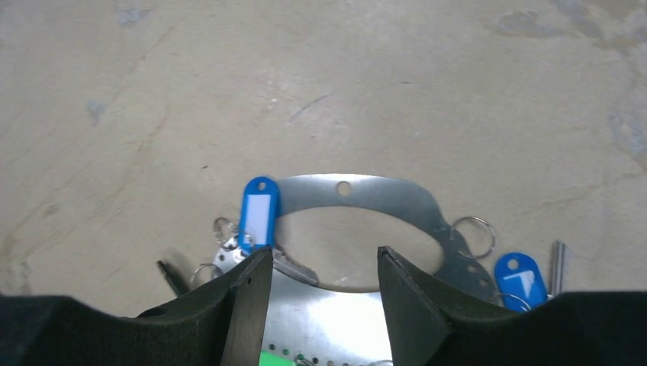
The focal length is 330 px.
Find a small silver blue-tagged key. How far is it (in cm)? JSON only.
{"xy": [259, 210], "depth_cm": 20.4}
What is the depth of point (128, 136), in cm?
23.1
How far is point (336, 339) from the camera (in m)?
0.205
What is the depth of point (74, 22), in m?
0.235
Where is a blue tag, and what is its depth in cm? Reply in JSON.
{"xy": [517, 274], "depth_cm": 17.8}
